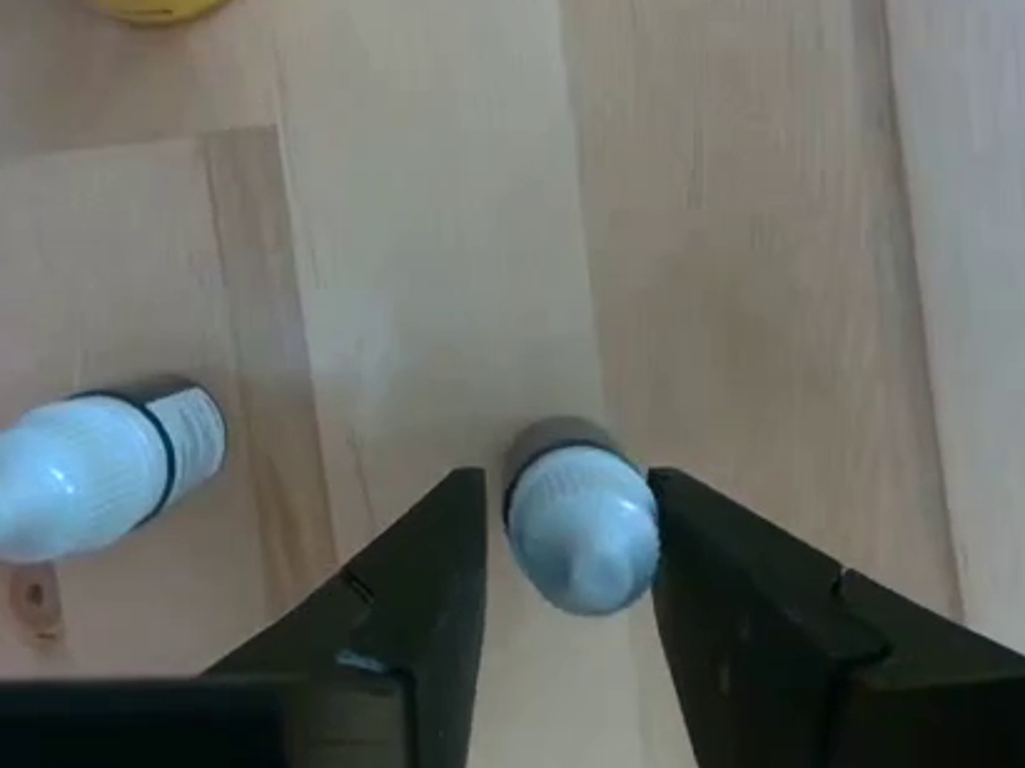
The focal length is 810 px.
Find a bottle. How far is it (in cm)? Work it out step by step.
Pixel: (105, 455)
Edge pixels: (63, 402), (107, 545)
Apparent size = sqrt((107 - 63)**2 + (545 - 402)**2) = 150 px
Real size ~ 1.7 cm
Distance = focal length * real size / apparent size = 810 * 1.7 / 150 = 9.2 cm
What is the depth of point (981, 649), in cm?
6.3
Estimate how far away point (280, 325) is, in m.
0.124
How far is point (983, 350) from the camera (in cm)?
12.7
